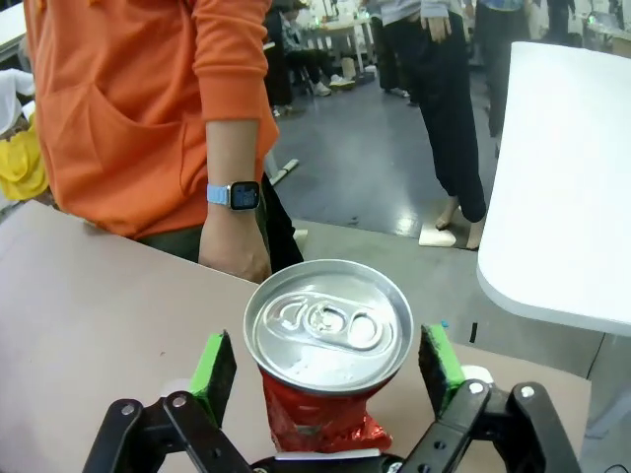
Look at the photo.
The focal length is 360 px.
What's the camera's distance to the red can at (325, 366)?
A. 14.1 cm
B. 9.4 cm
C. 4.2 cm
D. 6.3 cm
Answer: B
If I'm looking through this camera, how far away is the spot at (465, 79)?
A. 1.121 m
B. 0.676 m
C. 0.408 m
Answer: A
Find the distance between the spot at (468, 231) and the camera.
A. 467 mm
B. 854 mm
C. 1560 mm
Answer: C
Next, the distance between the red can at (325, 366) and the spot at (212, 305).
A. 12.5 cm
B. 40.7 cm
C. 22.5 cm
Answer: C
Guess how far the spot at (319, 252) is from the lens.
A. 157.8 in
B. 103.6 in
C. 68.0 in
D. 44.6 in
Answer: C
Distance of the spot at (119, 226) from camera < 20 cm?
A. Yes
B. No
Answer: B
